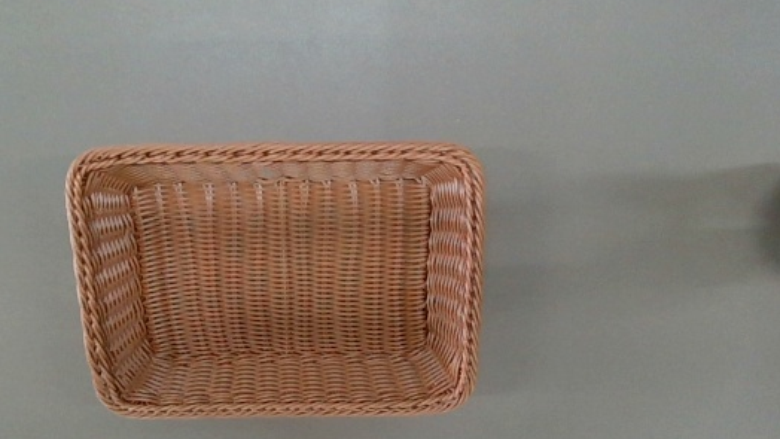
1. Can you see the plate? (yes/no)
No.
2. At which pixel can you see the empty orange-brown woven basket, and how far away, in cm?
277,282, 54.8 cm
